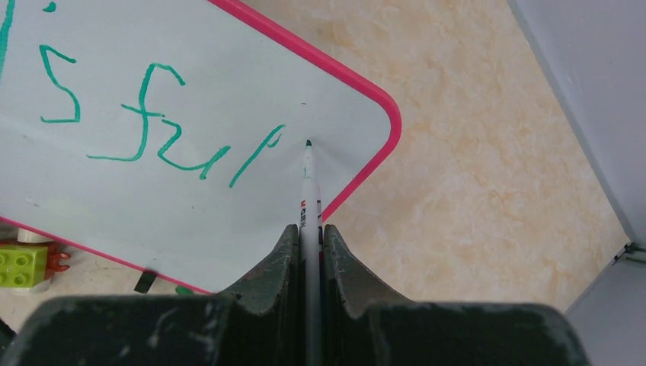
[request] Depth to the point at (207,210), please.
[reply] approximately 24.3 cm
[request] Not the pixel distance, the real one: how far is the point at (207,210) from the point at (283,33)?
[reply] approximately 14.6 cm
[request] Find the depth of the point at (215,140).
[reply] approximately 19.4 cm
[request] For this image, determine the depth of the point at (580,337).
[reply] approximately 52.3 cm
